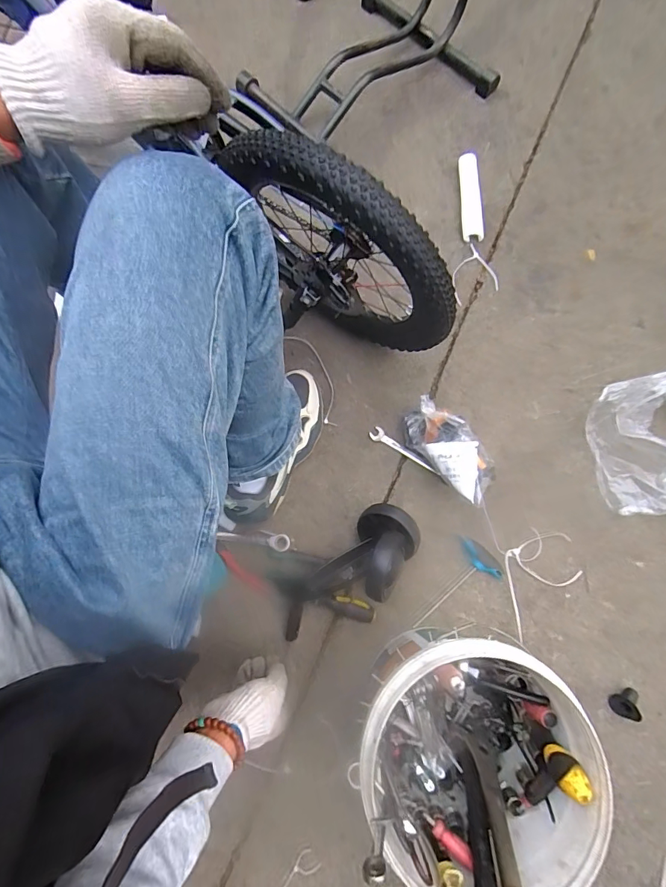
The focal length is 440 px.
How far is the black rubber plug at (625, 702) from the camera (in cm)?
71.2
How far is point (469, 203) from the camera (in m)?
0.90
